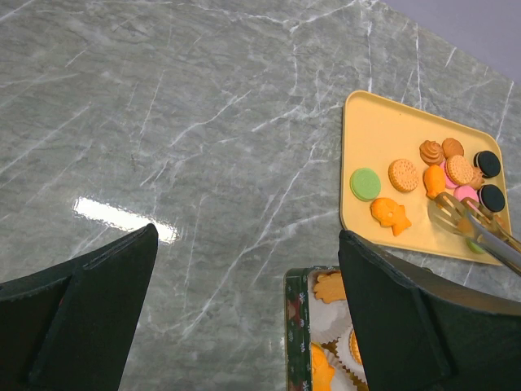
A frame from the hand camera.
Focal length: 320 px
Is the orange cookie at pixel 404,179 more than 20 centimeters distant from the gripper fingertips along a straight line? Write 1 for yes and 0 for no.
1

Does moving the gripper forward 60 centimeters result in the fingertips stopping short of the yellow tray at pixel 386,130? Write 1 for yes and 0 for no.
0

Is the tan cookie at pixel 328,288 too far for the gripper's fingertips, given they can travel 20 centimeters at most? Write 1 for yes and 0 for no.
1

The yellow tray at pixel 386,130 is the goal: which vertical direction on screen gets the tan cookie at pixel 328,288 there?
up

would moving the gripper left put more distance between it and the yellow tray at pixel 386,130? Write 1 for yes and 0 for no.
1

